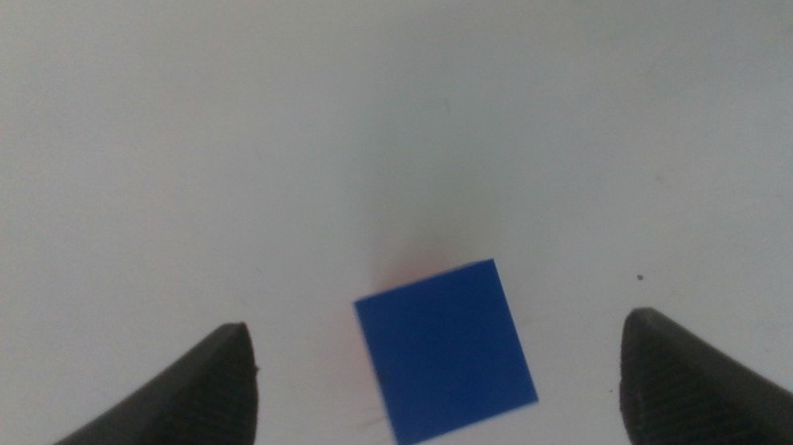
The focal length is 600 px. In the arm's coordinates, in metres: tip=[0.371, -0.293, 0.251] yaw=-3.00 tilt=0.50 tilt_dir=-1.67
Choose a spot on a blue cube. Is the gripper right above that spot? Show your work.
Blue cube: pixel (446, 350)
Going straight down, the gripper lands at: (388, 315)
Gap right in the picture ≈ 0.018 m
Gap up in the picture ≈ -0.010 m
Picture right, in the arm's axes = (cos(yaw), sin(yaw)) = (cos(-3.00), sin(-3.00)) = (-0.990, -0.141)
Picture up, in the arm's axes = (-sin(yaw), cos(yaw)) = (0.141, -0.990)
Move = gap right * picture right + gap up * picture up = 0.018 * (-0.990, -0.141) + (-0.010) * (0.141, -0.990) = (-0.019, 0.007) m
Target = tip + move = (0.371, -0.293) + (-0.019, 0.007) = (0.352, -0.286) m
Length of the move = sqrt((-0.019)^2 + 0.007^2) = 0.02025 m
Lined up (within 0.02 m)? 0.02025 >= 0.02, so no
